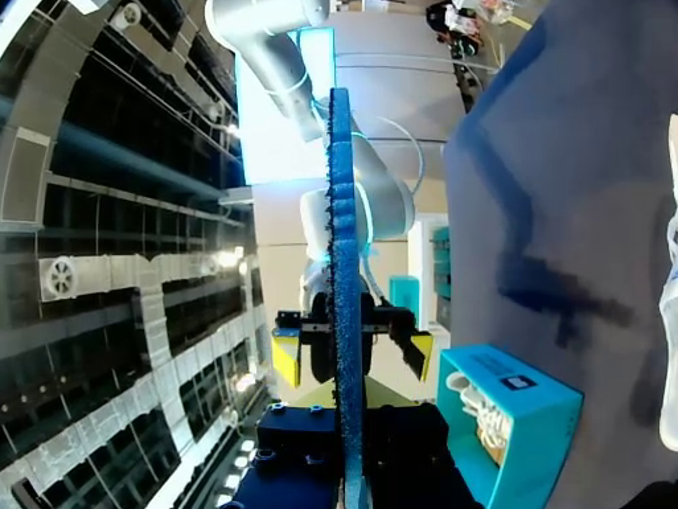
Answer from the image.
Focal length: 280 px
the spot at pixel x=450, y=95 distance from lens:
2.03m
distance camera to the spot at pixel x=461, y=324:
0.82m
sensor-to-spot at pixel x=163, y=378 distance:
4.06m
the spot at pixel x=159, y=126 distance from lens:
4.11m
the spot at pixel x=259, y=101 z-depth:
1.57m
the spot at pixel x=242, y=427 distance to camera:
6.40m
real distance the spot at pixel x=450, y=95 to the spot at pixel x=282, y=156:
1.56m
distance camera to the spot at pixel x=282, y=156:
1.76m
